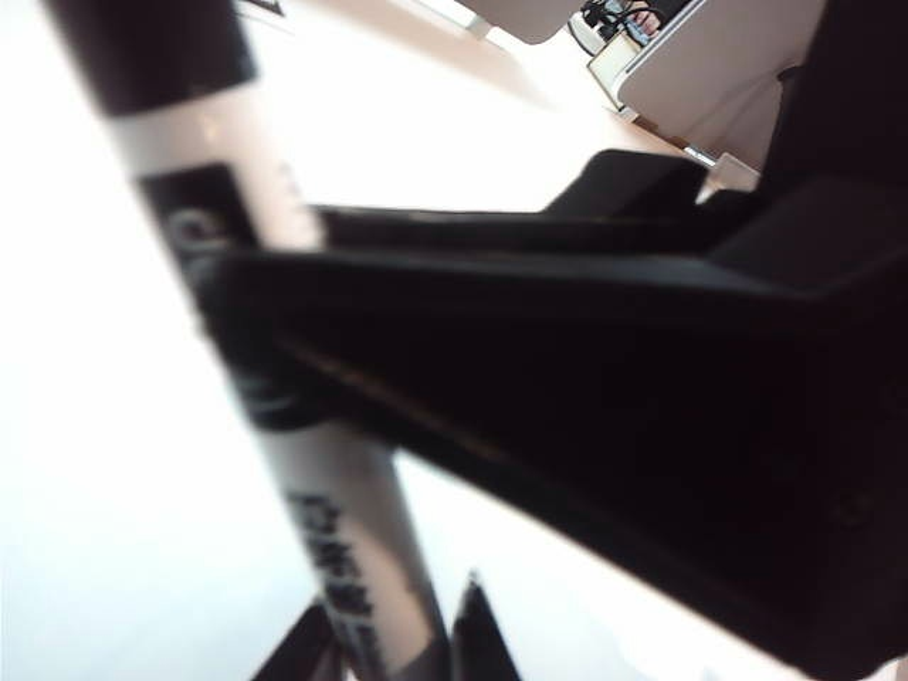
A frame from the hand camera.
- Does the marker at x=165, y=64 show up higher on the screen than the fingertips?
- yes
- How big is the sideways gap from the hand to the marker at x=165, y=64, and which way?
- 14 mm left
